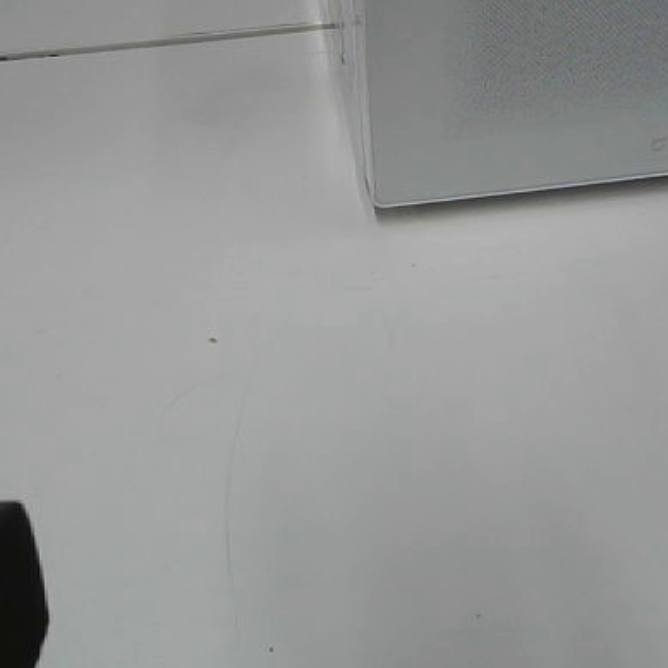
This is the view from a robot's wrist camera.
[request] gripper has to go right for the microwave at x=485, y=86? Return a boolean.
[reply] True
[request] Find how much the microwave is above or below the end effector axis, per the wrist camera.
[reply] 0.047 metres up.
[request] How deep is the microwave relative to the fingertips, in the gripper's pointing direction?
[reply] 0.367 metres.
